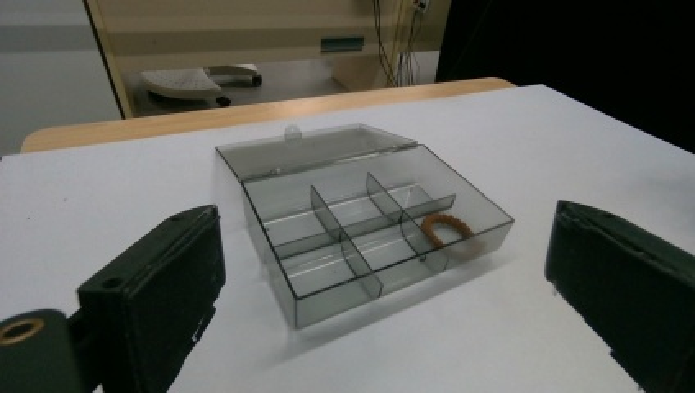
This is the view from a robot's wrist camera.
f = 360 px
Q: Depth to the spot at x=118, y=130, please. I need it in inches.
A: 17.4 in
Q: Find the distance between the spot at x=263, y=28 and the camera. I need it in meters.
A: 1.365 m
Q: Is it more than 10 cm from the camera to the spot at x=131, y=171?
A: Yes
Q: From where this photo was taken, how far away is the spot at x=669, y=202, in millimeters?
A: 399 mm
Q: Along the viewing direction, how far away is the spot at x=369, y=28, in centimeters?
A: 154.2 cm
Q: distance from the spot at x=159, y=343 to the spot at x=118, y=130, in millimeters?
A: 466 mm
